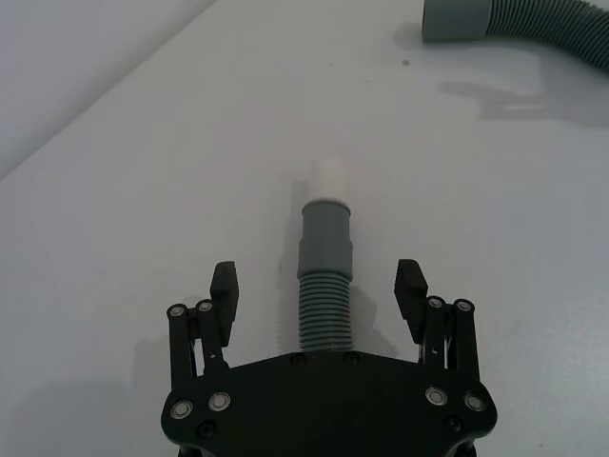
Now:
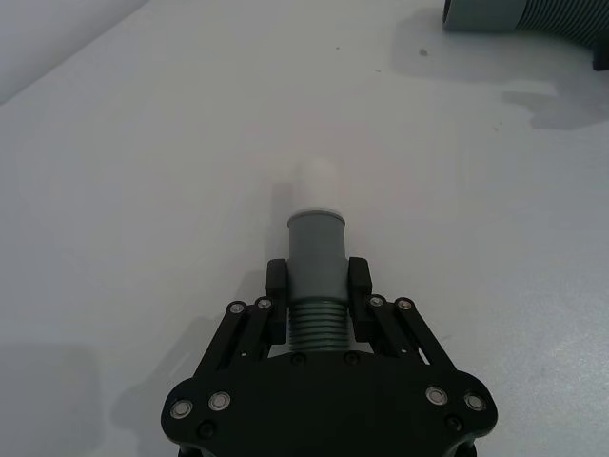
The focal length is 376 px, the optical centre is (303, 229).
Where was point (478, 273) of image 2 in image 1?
[457, 249]
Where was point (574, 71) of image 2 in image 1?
[547, 68]
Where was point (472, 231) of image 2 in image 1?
[452, 214]
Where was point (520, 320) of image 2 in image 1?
[496, 287]
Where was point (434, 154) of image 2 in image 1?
[417, 150]
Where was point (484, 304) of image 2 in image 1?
[464, 275]
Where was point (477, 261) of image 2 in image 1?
[456, 239]
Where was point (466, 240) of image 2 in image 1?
[446, 221]
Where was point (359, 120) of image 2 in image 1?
[349, 126]
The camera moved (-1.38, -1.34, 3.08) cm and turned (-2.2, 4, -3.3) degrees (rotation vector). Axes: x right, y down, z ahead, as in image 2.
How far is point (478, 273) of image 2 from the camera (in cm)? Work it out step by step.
Same point in image 1: (457, 249)
Lens distortion: small
Corrected for the turn = (457, 249) rotated by (2.2, -4, 3.3) degrees = (426, 242)
Shift in x = 426 − 478 = -52 px
Pixels from centre = 426 − 303 = 123 px
Depth = (focal length × move right − pixels from centre × move ahead) ÷ shift = (376 × (-1.38) − 123 × 3.08) ÷ (-52) = (-518.88 − 378.84) ÷ (-52) = -897.72 ÷ (-52) = 17.3 cm
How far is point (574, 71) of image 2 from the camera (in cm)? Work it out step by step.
Same point in image 1: (547, 68)
Lens distortion: small
Corrected for the turn = (547, 68) rotated by (2.2, -4, 3.3) degrees = (524, 71)
Shift in x = 524 − 574 = -50 px
Pixels from centre = 524 − 303 = 221 px
Depth = (focal length × move right − pixels from centre × move ahead) ÷ shift = (376 × (-1.38) − 221 × 3.08) ÷ (-50) = (-518.88 − 680.68) ÷ (-50) = -1199.56 ÷ (-50) = 24.0 cm
